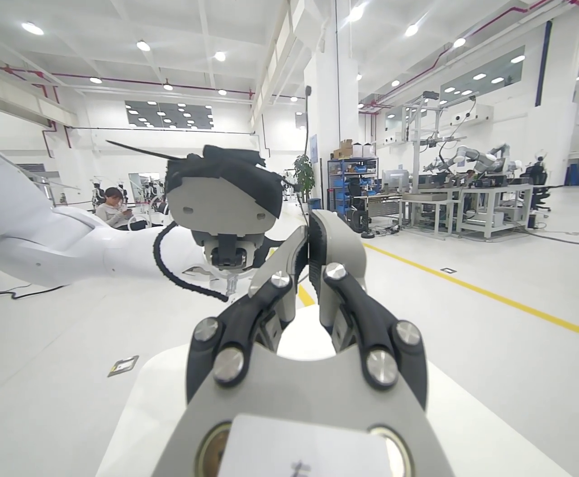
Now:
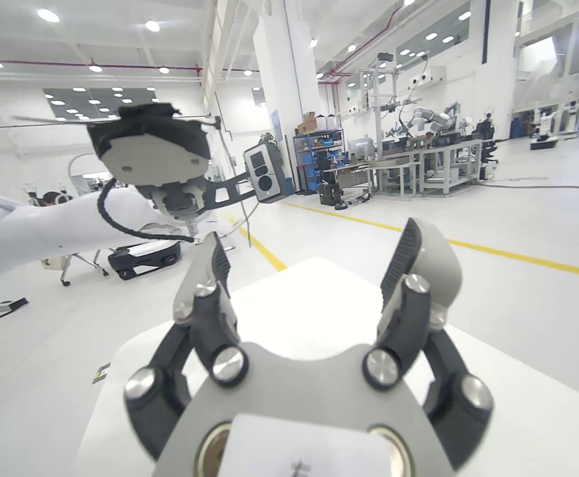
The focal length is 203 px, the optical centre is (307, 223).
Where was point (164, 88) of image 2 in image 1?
[220, 107]
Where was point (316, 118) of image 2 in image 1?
[353, 145]
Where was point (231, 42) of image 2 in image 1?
[284, 73]
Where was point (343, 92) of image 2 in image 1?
[381, 122]
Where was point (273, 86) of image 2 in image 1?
[316, 114]
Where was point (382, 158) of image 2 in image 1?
[417, 192]
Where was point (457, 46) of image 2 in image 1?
[508, 87]
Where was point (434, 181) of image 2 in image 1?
[474, 223]
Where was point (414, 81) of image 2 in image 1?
[457, 118]
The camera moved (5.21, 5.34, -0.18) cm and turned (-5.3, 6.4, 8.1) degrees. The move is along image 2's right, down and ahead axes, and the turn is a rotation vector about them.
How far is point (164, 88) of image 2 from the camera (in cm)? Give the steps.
In image 1: (220, 107)
Lens distortion: small
Corrected for the turn = (220, 107) rotated by (5.3, -6.4, -8.1) degrees = (166, 89)
Parallax in x = 166 - 164 = 2 px, too small to triangulate
Estimated depth ≈ 616.1 cm
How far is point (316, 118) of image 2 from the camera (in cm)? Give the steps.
In image 1: (353, 145)
Lens distortion: small
Corrected for the turn = (353, 145) rotated by (5.3, -6.4, -8.1) degrees = (318, 120)
Parallax in x = 318 - 316 = 2 px, too small to triangulate
Estimated depth ≈ 516.4 cm
